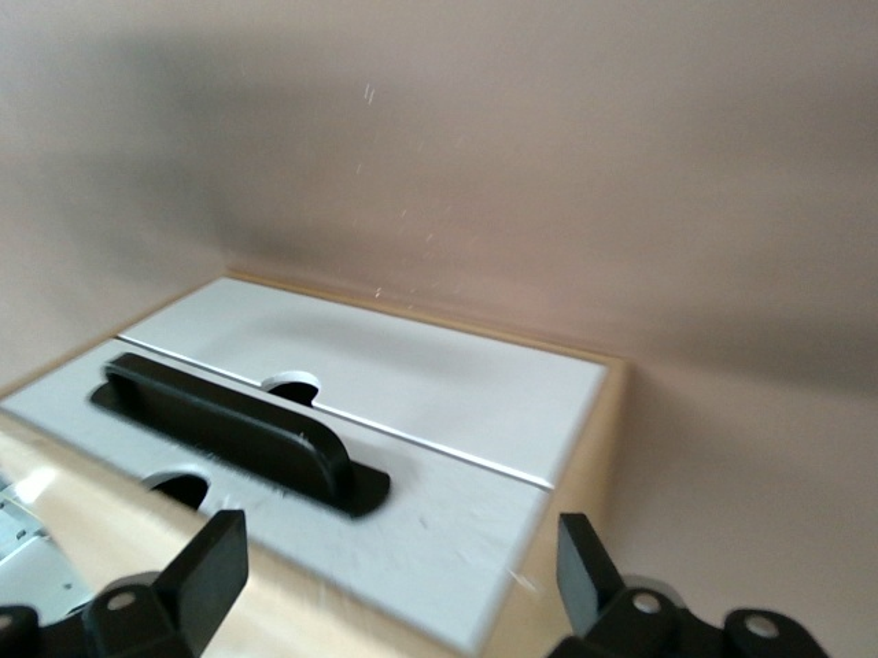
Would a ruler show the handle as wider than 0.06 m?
No.
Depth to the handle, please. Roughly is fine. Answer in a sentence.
The picture puts the handle at a depth of 0.27 m.
